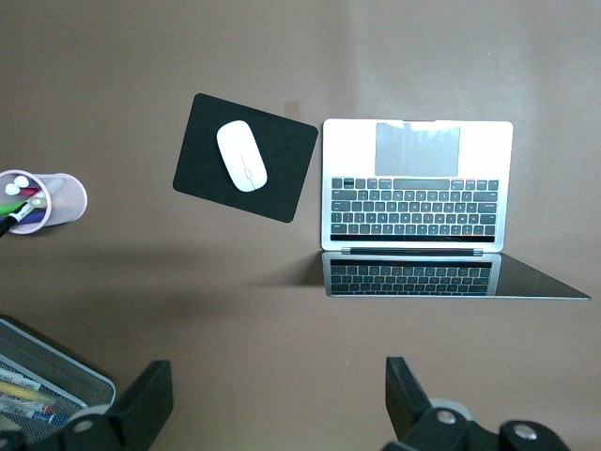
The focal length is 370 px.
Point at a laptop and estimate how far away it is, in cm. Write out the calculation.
Position in the image: (414, 192)
Edges: (322, 207), (506, 208)
Size in the image = √((506 - 322)² + (208 - 207)²) = 184 px
Actual size ≈ 30.1 cm
Depth = focal length × actual size / size in the image = 370 × 30.1 / 184 = 60.5 cm
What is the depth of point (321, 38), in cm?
56.6
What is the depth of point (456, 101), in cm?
57.6
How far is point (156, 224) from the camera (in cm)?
60.7
